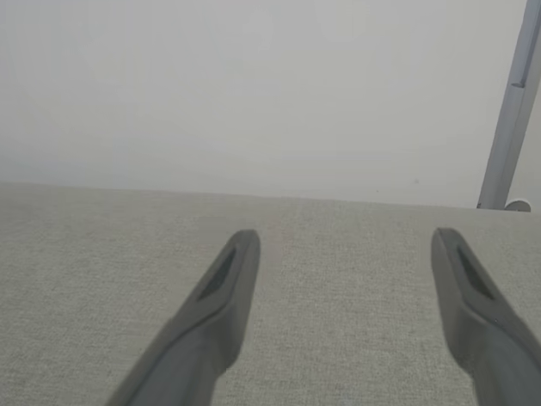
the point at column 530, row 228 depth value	37 cm
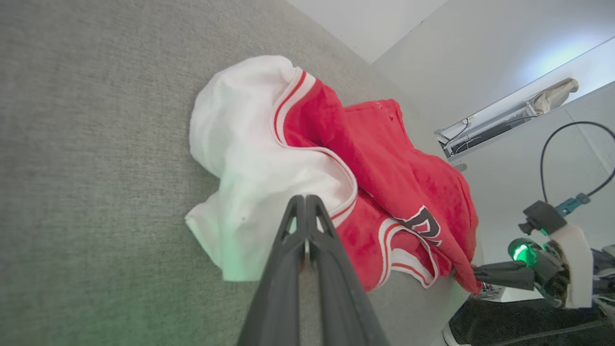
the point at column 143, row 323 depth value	11 cm
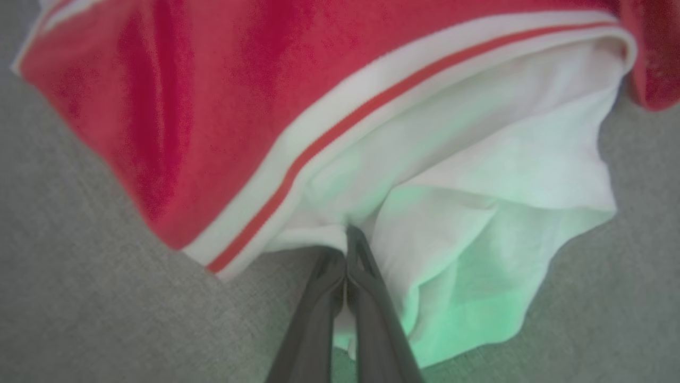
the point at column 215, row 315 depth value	9 cm
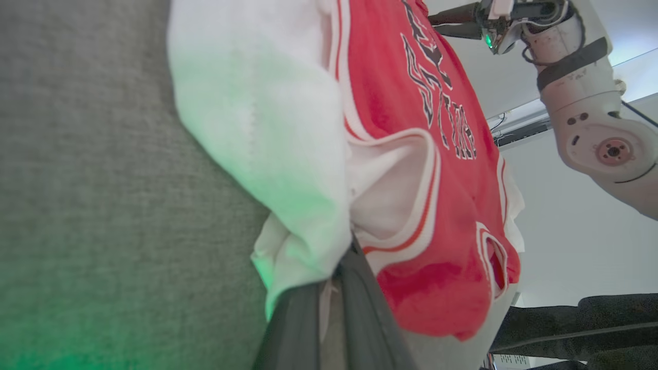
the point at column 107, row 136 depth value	6 cm
